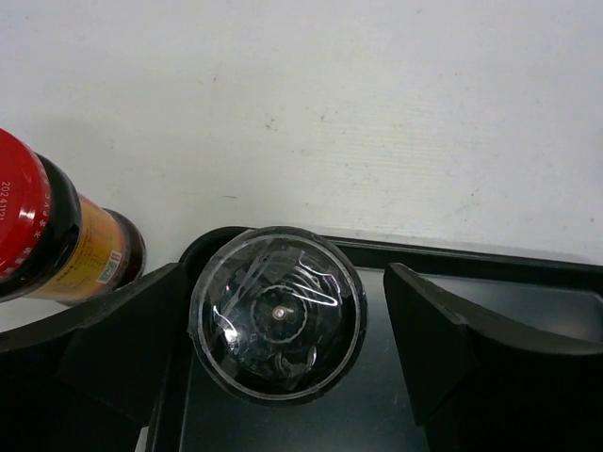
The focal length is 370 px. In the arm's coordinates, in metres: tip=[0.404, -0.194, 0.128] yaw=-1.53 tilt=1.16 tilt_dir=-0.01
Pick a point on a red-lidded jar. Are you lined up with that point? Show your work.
Red-lidded jar: at (70, 250)
Where the gripper would land, going straight down: (282, 272)
Error right in the image ≈ -0.090 m
Error up in the image ≈ 0.010 m
Image right, in the arm's axes = (cos(yaw), sin(yaw)) = (cos(-1.53), sin(-1.53)) = (0.041, -0.999)
Image up, in the arm's axes = (-sin(yaw), cos(yaw)) = (0.999, 0.041)
Move = error right × image right + error up × image up = -0.090 × (0.041, -0.999) + 0.010 × (0.999, 0.041) = (0.006, 0.090) m
Target = tip + move = (0.404, -0.194) + (0.006, 0.090) = (0.410, -0.104) m
Distance to move = √(0.006² + 0.090²) = 0.090 m
Lined up (within 0.02 m)? 0.090 ≥ 0.02, so no
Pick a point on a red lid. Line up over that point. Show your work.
Red lid: at (24, 181)
Where the gripper would land, going straight down: (282, 272)
Error right in the image ≈ -0.095 m
Error up in the image ≈ 0.028 m
Image right, in the arm's axes = (cos(yaw), sin(yaw)) = (cos(-1.53), sin(-1.53)) = (0.041, -0.999)
Image up, in the arm's axes = (-sin(yaw), cos(yaw)) = (0.999, 0.041)
Move = error right × image right + error up × image up = -0.095 × (0.041, -0.999) + 0.028 × (0.999, 0.041) = (0.024, 0.096) m
Target = tip + move = (0.404, -0.194) + (0.024, 0.096) = (0.428, -0.098) m
Distance to move = √(0.024² + 0.096²) = 0.099 m
Lined up to begin with (within 0.02 m)? 0.099 ≥ 0.02, so no
